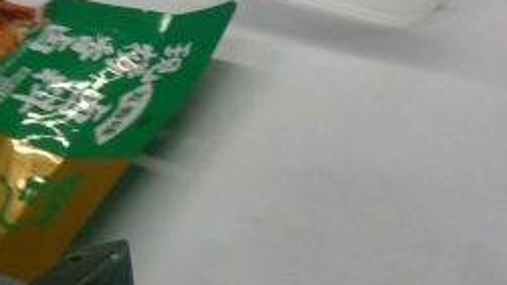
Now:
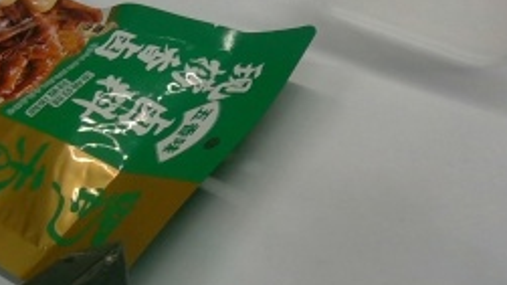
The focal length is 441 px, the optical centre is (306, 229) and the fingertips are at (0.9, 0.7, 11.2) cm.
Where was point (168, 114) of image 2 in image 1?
[105, 101]
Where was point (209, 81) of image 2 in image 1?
[142, 65]
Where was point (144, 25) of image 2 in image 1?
[77, 17]
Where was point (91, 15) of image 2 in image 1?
[26, 13]
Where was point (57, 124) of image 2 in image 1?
out of view
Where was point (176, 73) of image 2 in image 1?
[110, 61]
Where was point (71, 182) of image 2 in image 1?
[17, 173]
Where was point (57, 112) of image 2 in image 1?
out of view
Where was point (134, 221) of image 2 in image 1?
[75, 201]
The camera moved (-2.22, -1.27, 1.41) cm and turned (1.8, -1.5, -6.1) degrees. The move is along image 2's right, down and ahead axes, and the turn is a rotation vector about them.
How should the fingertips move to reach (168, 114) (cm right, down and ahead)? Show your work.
In image 1: (105, 101)
Lens distortion: small
Corrected for the turn = (105, 101) rotated by (-1.8, 1.5, 6.1) degrees = (134, 98)
Parallax in x = 134 - 168 = -34 px
Pixels from centre = 134 - 306 = -172 px
Depth = (focal length * move right - pixels from centre * move ahead) / parallax = (441 * (-2.22) - (-172) * 1.41) / (-34) = (-979.02 - (-242.52)) / (-34) = -736.5 / (-34) = 21.7 cm
Right of the camera = (x - centre x) * depth / focal length = (168 - 306) * 21.7 / 441 = -6.8 cm
Down from the camera = (y - centre y) * depth / focal length = (114 - 229) * 21.7 / 441 = -5.7 cm
From the fingertips = (right, down, depth) - fingertips = (-6.8, -5.7, 21.7) - (0.9, 0.7, 11.2) = (-7.7, -6.4, 10.5) cm
Between the fingers? no
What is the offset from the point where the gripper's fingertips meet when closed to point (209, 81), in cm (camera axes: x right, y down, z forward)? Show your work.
In image 1: (142, 65)
Lens distortion: small
Corrected for the turn = (142, 65) rotated by (-1.8, 1.5, 6.1) degrees = (174, 66)
Parallax in x = 174 - 209 = -35 px
Pixels from centre = 174 - 306 = -132 px
Depth = (focal length * move right - pixels from centre * move ahead) / parallax = (441 * (-2.22) - (-132) * 1.41) / (-35) = (-979.02 - (-186.12)) / (-35) = -792.9 / (-35) = 22.7 cm
Right of the camera = (x - centre x) * depth / focal length = (209 - 306) * 22.7 / 441 = -5.0 cm
Down from the camera = (y - centre y) * depth / focal length = (81 - 229) * 22.7 / 441 = -7.6 cm
From the fingertips = (right, down, depth) - fingertips = (-5.0, -7.6, 22.7) - (0.9, 0.7, 11.2) = (-5.9, -8.3, 11.5) cm
Between the fingers? no
